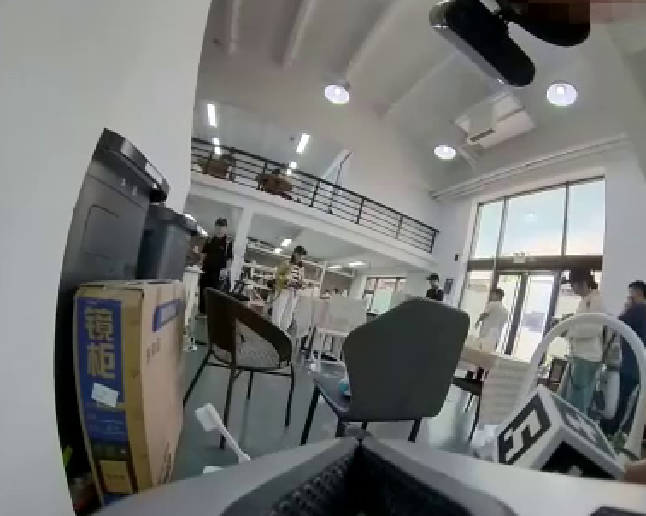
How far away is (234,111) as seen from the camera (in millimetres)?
5446

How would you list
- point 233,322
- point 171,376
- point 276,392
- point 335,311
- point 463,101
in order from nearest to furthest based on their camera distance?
point 171,376 → point 233,322 → point 276,392 → point 335,311 → point 463,101

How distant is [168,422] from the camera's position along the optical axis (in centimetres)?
69.2

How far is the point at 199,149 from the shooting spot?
508.1 cm

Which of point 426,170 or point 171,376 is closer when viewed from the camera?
point 171,376

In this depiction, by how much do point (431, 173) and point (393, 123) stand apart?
4.957 ft

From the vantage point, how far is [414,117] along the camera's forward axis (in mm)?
5284

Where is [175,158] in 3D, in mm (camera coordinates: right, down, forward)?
(-1570, -1114, 2639)

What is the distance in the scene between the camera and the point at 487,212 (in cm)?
528.8

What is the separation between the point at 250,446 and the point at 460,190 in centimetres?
631.7

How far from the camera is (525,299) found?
401.4cm

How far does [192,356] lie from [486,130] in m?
5.35

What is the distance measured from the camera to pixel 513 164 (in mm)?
4385

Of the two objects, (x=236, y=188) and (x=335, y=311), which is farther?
(x=236, y=188)

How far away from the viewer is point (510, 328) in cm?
405.9

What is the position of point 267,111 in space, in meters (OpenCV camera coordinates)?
(-1.182, -3.102, 5.337)

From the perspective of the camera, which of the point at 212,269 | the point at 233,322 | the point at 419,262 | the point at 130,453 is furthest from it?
the point at 419,262

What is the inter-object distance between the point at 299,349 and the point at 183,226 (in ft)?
7.28

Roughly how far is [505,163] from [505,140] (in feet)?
1.60

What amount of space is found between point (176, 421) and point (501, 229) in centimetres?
605.9

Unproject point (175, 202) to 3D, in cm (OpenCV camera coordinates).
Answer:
(-178.3, -72.3, 302.9)

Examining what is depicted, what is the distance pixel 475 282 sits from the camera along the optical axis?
198.54 inches

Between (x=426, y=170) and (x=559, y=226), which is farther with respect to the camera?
(x=426, y=170)
